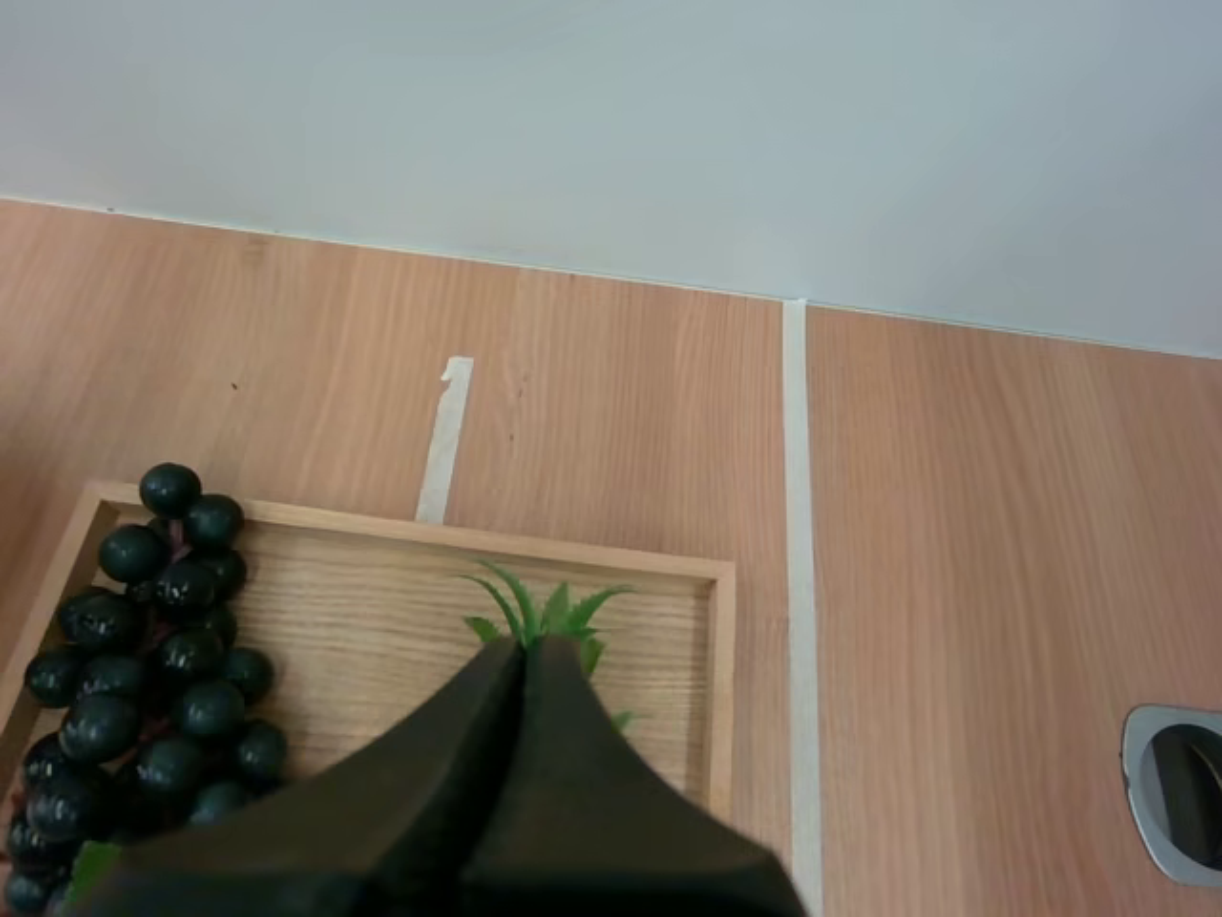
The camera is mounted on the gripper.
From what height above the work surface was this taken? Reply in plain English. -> The camera is 311 millimeters above the work surface.
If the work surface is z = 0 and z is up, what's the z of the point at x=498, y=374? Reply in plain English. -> Relative to the work surface, the height of the point at x=498, y=374 is 0 millimeters.
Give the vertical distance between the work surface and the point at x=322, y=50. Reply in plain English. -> Measured up from the work surface, the point at x=322, y=50 is at 110 millimeters.
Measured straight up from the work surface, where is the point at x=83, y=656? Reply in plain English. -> Measured up from the work surface, the point at x=83, y=656 is at 46 millimeters.
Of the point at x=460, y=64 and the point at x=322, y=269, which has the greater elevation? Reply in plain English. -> The one that's higher is the point at x=460, y=64.
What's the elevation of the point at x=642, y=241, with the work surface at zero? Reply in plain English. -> The point at x=642, y=241 is 28 millimeters above the work surface.
